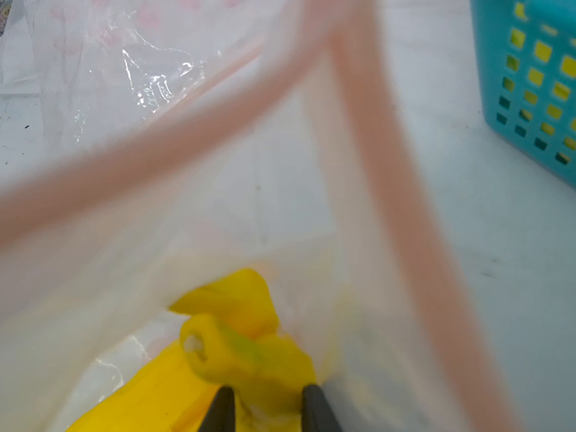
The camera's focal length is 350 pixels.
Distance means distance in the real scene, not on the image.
spatial distance point (474, 143) to point (275, 149): 116 mm
closest between point (421, 149) and point (187, 115): point (421, 149)
deeper object, point (362, 258) vs point (435, 92): point (435, 92)
distant one of point (275, 149), point (508, 158): point (275, 149)
straight-line distance point (435, 92) to point (421, 149): 40 mm
line length point (508, 158) to point (187, 115): 208 mm
